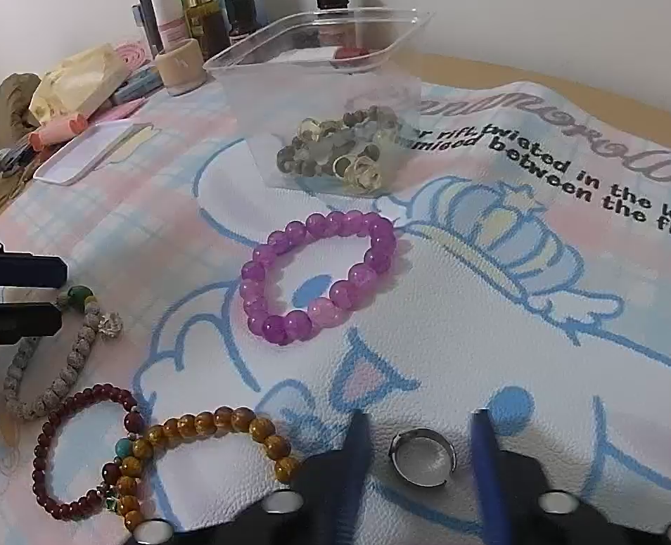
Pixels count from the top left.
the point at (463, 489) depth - 11 cm
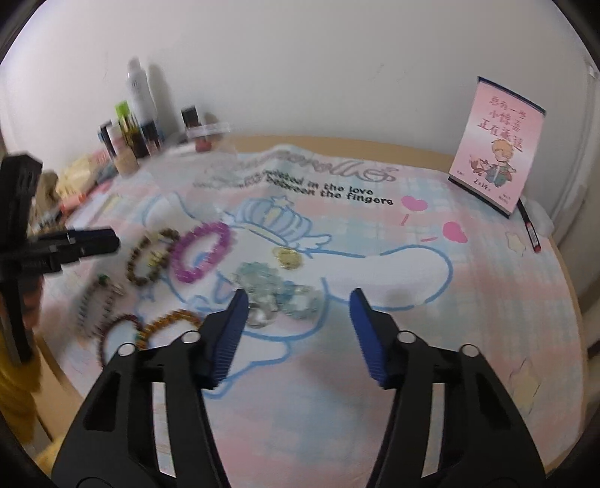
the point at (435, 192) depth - 24 cm
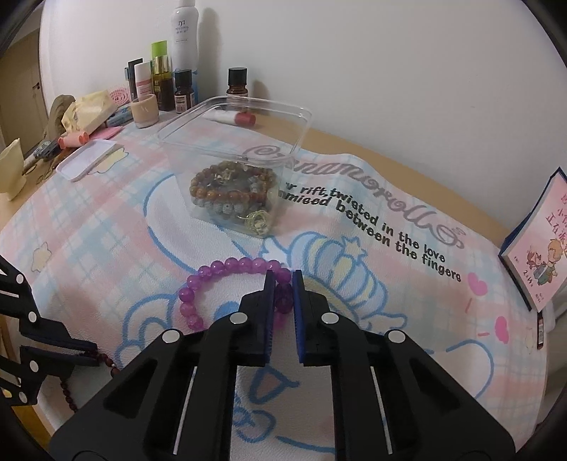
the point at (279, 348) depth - 11 cm
